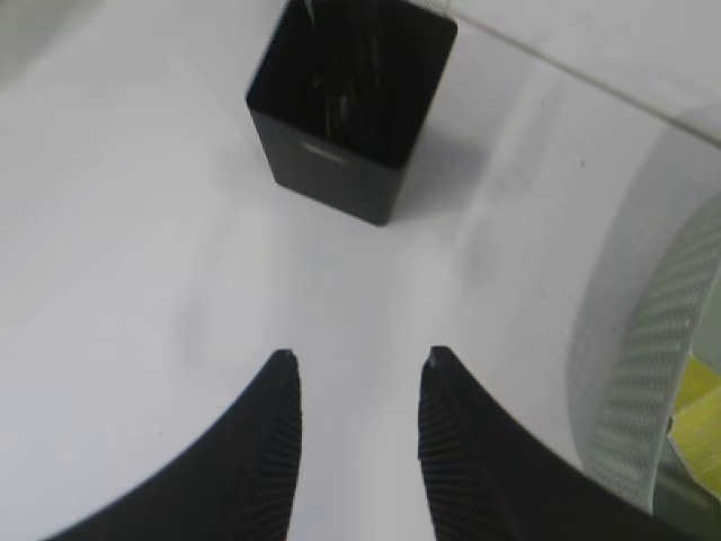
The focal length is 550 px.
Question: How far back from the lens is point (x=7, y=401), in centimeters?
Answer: 31.0cm

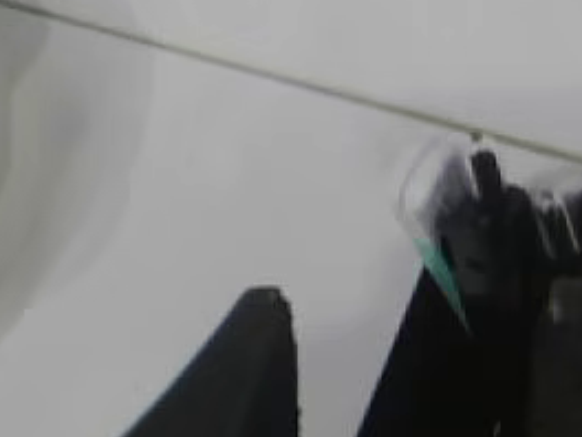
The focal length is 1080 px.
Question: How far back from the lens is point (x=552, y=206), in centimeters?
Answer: 16.5cm

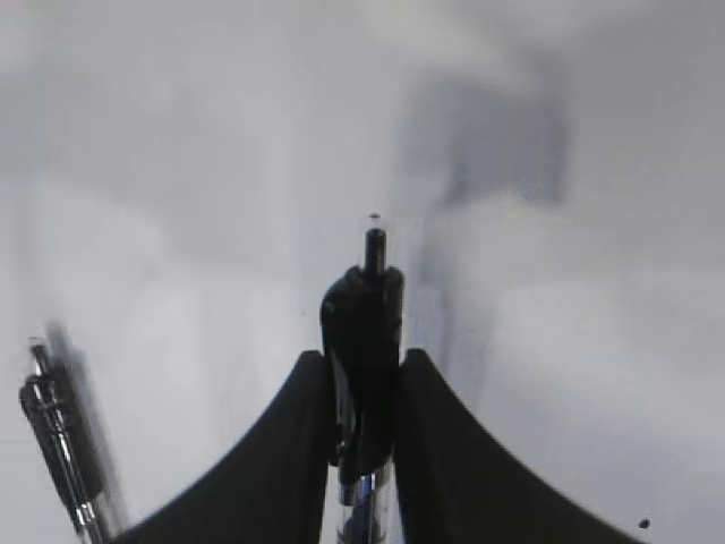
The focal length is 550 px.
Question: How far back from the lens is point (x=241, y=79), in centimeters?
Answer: 14.3cm

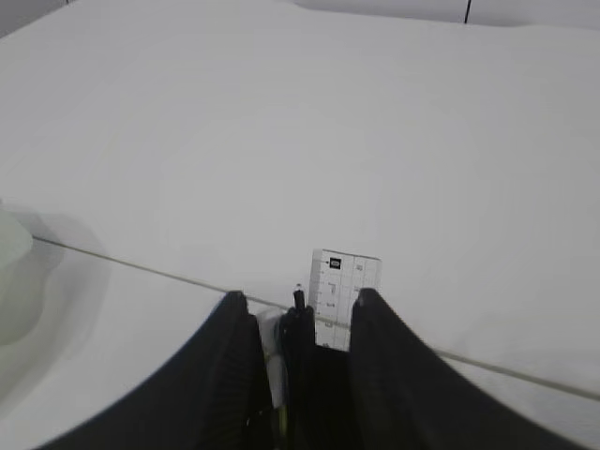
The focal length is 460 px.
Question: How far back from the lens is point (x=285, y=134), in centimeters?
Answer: 50.9cm

